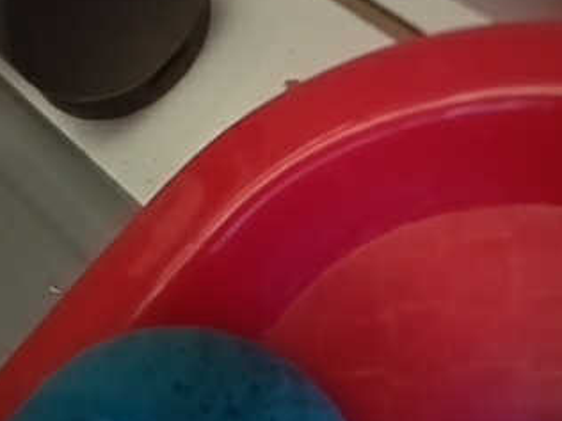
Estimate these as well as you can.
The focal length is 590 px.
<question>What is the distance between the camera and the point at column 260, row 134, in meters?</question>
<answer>roughly 0.077 metres</answer>
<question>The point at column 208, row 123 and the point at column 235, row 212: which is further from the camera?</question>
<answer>the point at column 208, row 123</answer>
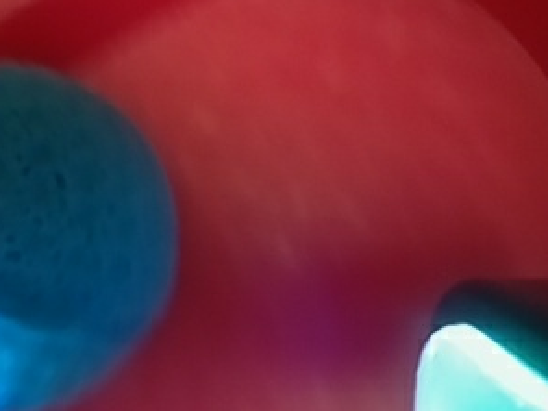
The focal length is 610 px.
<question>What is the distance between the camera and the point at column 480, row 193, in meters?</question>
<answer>roughly 0.101 metres</answer>
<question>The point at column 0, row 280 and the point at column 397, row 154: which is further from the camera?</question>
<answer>the point at column 397, row 154</answer>
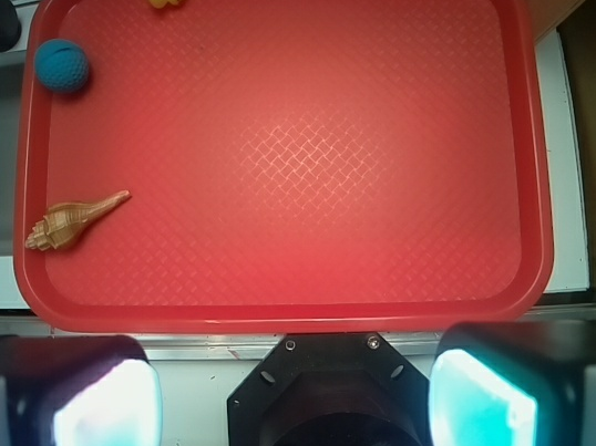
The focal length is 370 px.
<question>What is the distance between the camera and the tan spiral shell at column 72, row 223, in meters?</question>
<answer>roughly 0.261 metres</answer>
